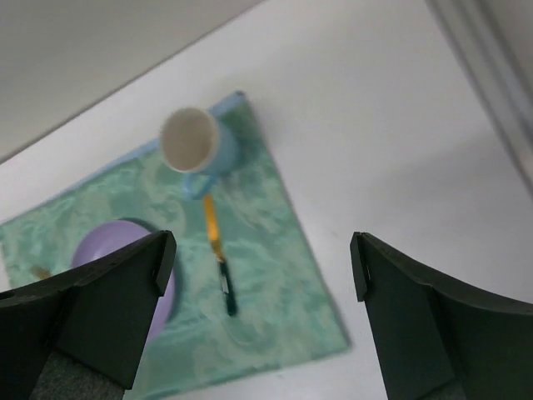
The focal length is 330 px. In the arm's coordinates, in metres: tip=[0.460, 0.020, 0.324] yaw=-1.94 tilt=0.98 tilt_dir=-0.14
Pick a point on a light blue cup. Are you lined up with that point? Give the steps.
Light blue cup: at (198, 145)
Going straight down, the gripper lands at: (341, 228)
Error right in the picture ≈ -0.187 m
Error up in the picture ≈ 0.112 m
Picture right, in the arm's axes = (cos(yaw), sin(yaw)) = (cos(-1.94), sin(-1.94)) = (-0.361, -0.933)
Picture up, in the arm's axes = (-sin(yaw), cos(yaw)) = (0.933, -0.361)
Move = error right * picture right + error up * picture up = -0.187 * (-0.361, -0.933) + 0.112 * (0.933, -0.361) = (0.172, 0.134) m
New position = tip + move = (0.460, 0.020) + (0.172, 0.134) = (0.632, 0.154) m
Length of the move = sqrt(0.172^2 + 0.134^2) = 0.218 m
Lined up (within 0.02 m)? 0.218 >= 0.02, so no
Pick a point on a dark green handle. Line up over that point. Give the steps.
Dark green handle: at (226, 283)
Going straight down, the gripper lands at: (341, 228)
Error right in the picture ≈ -0.164 m
Error up in the picture ≈ -0.083 m
Picture right, in the arm's axes = (cos(yaw), sin(yaw)) = (cos(-1.94), sin(-1.94)) = (-0.361, -0.933)
Picture up, in the arm's axes = (-sin(yaw), cos(yaw)) = (0.933, -0.361)
Move = error right * picture right + error up * picture up = -0.164 * (-0.361, -0.933) + (-0.083) * (0.933, -0.361) = (-0.018, 0.183) m
New position = tip + move = (0.460, 0.020) + (-0.018, 0.183) = (0.442, 0.203) m
Length of the move = sqrt((-0.018)^2 + 0.183^2) = 0.184 m
Lined up already (within 0.02 m)? 0.184 >= 0.02, so no
